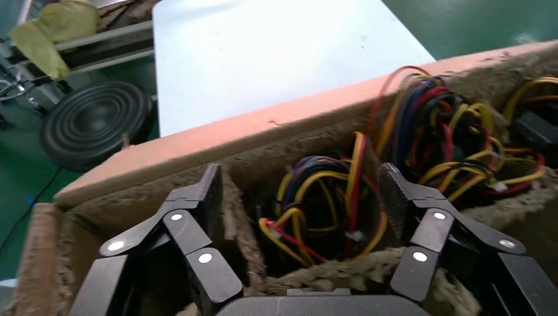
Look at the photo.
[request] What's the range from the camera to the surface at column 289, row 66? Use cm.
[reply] Roughly 56.6 centimetres
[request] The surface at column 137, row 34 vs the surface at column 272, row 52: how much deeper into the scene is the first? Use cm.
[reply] Roughly 52.4 centimetres
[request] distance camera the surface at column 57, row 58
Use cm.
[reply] Roughly 108.5 centimetres
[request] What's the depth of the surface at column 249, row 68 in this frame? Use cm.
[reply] Roughly 57.4 centimetres
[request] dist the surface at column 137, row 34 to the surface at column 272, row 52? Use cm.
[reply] Roughly 80.3 centimetres
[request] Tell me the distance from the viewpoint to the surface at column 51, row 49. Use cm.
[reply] Roughly 106.7 centimetres
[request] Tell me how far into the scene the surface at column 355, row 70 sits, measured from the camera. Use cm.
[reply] Roughly 54.3 centimetres
